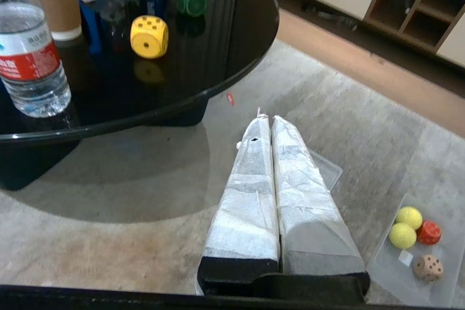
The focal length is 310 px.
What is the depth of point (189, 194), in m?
0.850
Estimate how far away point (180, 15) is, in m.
0.627
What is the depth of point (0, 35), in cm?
30.2
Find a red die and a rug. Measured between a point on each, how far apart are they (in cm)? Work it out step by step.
Red die: at (429, 231), depth ≈ 82.3 cm
Rug: at (102, 226), depth ≈ 75.5 cm
Gap in the image plane ≈ 84.6 cm
Depth gap = 82.3 - 75.5 = 6.8 cm
Straight-line distance = √(gap in the image plane² + depth gap²) = √(84.6² + 6.8²) = 84.9 cm
